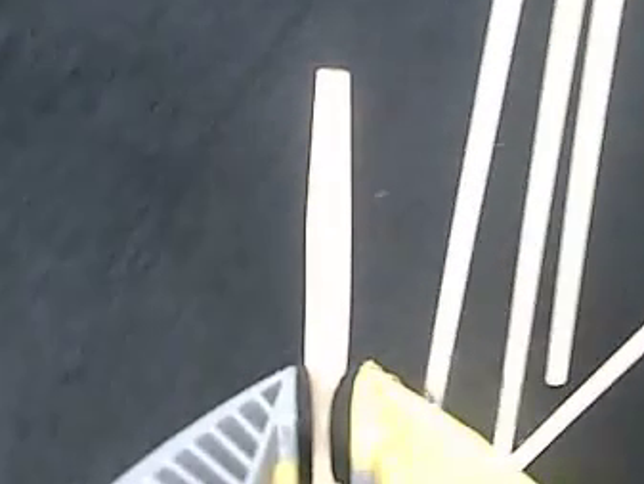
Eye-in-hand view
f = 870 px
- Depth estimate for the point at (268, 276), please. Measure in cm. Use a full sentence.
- The point at (268, 276) sits 27.8 cm from the camera.
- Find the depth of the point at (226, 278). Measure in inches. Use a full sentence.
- In this image, the depth of the point at (226, 278) is roughly 10.8 in.
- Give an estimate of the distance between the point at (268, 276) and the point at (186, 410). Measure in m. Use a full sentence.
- The point at (268, 276) and the point at (186, 410) are 0.049 m apart.
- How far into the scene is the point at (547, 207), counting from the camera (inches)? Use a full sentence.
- From the viewpoint of this photo, the point at (547, 207) is 11.5 in away.
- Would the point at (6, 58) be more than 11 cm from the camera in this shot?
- yep
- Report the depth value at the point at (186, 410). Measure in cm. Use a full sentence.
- The distance from the camera to the point at (186, 410) is 27.3 cm.
